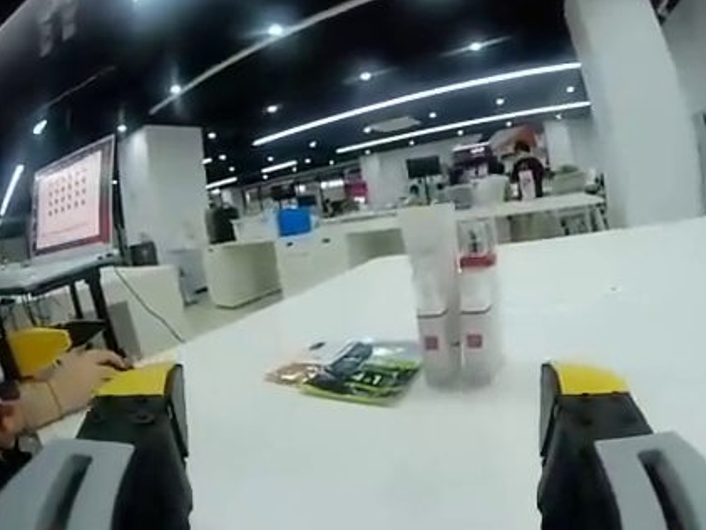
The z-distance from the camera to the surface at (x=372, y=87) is 4.577 meters.
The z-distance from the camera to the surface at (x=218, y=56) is 3.083 meters.
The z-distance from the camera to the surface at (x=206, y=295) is 4.321 meters.
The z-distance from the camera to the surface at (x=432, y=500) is 0.204 meters.
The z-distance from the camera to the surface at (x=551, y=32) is 2.937 meters.
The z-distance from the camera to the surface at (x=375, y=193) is 5.156 meters.
